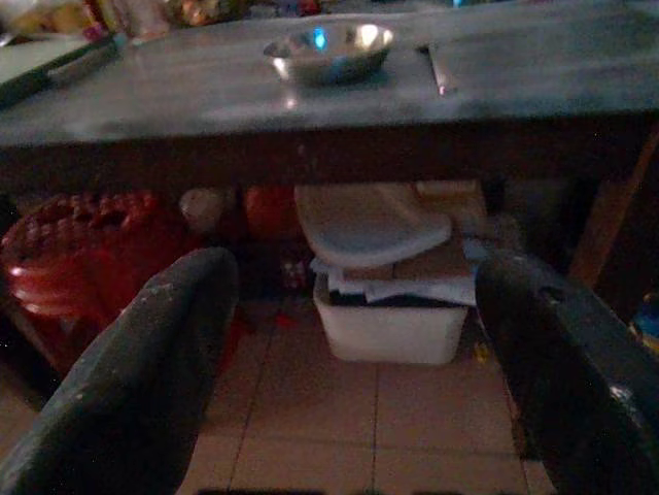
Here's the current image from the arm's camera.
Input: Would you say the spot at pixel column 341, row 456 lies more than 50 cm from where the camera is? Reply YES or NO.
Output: YES.
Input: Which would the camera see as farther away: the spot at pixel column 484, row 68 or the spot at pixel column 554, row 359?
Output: spot at pixel column 484, row 68
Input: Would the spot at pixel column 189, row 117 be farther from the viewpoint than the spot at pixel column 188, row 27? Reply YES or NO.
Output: NO.
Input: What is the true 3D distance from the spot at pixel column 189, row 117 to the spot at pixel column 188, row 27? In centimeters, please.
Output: 43.7
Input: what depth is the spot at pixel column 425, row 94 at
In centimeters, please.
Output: 37.6
